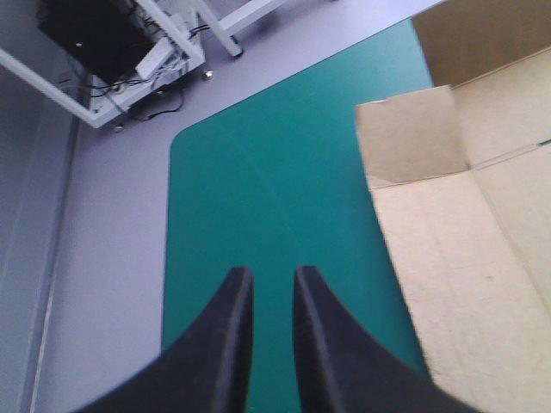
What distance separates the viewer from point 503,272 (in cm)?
36.4

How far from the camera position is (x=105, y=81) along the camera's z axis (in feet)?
8.297

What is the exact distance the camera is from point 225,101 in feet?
7.225

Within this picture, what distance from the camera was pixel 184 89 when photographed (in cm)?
249.9

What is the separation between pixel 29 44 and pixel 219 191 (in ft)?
8.898

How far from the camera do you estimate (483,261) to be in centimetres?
37.6

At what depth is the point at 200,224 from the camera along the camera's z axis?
0.587 metres

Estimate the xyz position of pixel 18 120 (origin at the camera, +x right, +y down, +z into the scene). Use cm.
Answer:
(-157.4, -40.1, 267.1)

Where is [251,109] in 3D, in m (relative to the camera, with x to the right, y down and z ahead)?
(-0.031, -0.117, 0.657)

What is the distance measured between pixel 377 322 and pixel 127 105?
2.508 metres

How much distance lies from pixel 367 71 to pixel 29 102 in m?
2.884

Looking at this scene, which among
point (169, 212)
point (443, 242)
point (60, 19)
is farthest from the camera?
point (60, 19)

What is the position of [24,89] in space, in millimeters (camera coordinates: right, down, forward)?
(-1641, -634, 2852)

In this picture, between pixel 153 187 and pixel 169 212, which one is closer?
pixel 169 212

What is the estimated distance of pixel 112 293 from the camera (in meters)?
1.947

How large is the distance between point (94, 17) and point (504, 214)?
2364 mm

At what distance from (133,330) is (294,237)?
150.1cm

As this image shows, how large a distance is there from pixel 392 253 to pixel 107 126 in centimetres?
271.0

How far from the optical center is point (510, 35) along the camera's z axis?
45.7 cm

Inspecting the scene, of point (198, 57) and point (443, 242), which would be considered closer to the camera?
point (443, 242)

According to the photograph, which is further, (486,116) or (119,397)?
(486,116)

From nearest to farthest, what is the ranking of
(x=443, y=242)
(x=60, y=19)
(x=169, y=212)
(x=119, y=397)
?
(x=119, y=397), (x=443, y=242), (x=169, y=212), (x=60, y=19)

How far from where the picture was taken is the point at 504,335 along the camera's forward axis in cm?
34.0
